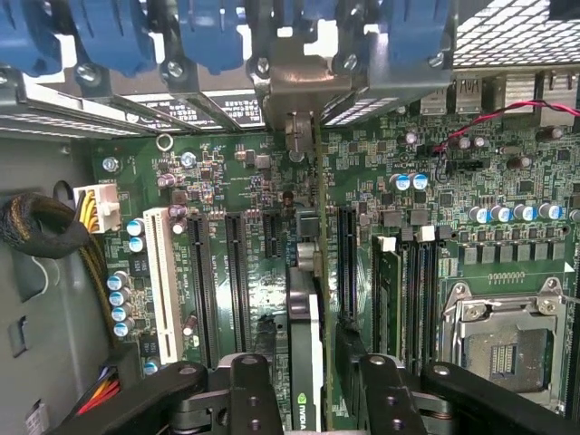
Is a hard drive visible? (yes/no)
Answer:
no
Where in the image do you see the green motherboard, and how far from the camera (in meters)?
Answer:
[227, 181], 0.195 metres
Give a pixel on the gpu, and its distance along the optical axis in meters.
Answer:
[305, 348], 0.136 metres
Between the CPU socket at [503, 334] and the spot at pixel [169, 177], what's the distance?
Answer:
The segment joining the CPU socket at [503, 334] and the spot at pixel [169, 177] has a length of 0.214 metres.
